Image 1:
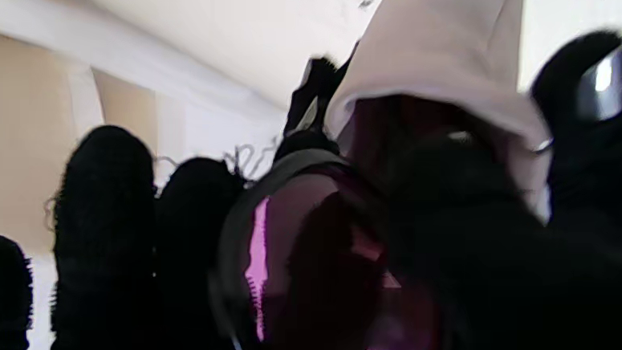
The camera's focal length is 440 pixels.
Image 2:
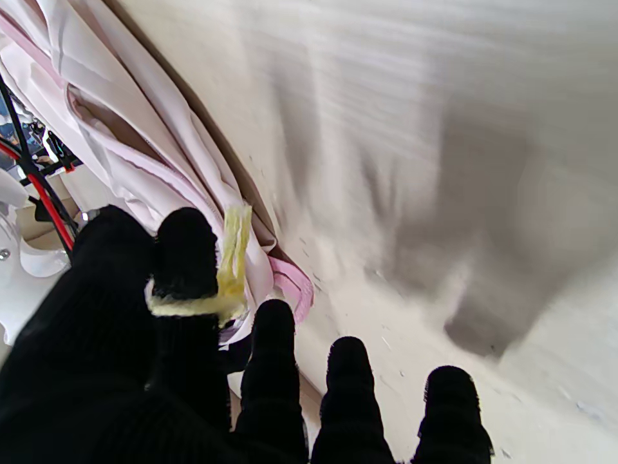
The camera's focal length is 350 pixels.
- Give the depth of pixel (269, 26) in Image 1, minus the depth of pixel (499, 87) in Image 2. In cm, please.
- 38.2 cm
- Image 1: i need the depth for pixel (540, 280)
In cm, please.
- 6.5 cm
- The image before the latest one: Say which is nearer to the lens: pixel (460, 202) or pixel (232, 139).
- pixel (460, 202)
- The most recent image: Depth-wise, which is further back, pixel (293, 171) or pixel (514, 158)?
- pixel (293, 171)
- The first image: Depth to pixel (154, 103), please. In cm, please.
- 51.5 cm
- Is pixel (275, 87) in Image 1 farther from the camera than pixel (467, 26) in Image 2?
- yes
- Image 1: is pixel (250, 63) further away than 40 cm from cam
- yes
